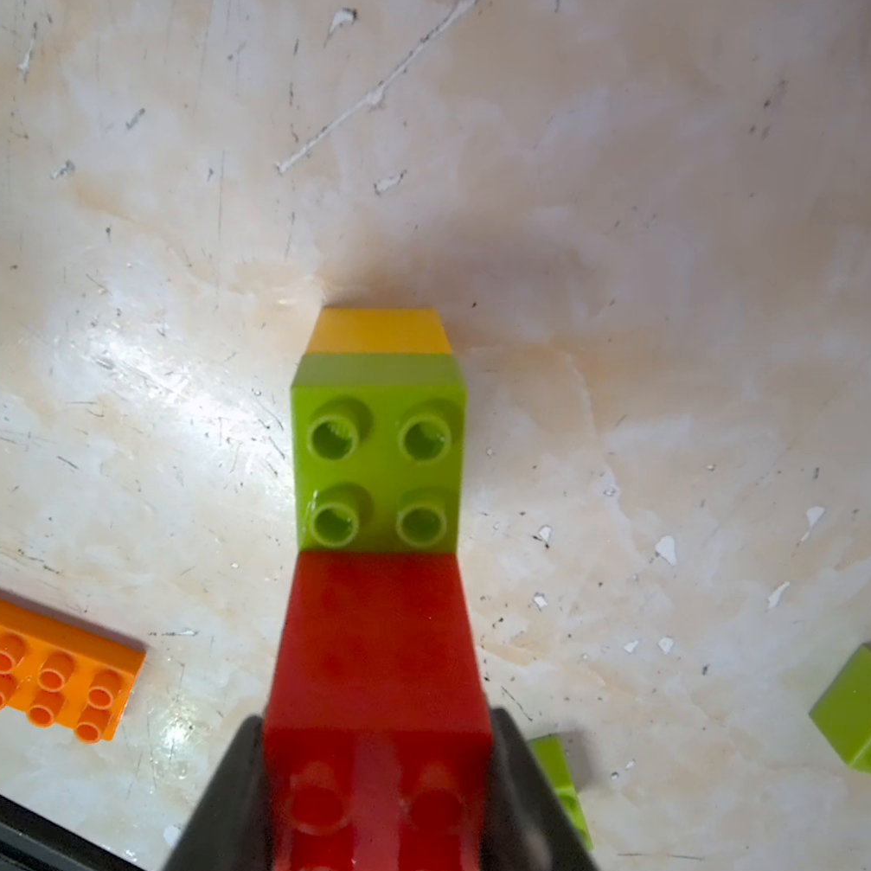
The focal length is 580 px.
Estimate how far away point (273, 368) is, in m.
0.162
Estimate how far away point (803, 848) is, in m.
0.229
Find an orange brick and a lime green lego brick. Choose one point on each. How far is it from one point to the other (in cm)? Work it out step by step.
Orange brick: pixel (35, 666), depth: about 18.9 cm
Lime green lego brick: pixel (374, 406), depth: about 10.3 cm
Difference across the image: about 13.4 cm
Depth difference = 18.9 - 10.3 = 8.6 cm
Straight-line distance = sqrt(difference across the image^2 + depth difference^2) = sqrt(13.4^2 + 8.6^2) = 15.9 cm
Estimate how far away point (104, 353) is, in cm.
16.1
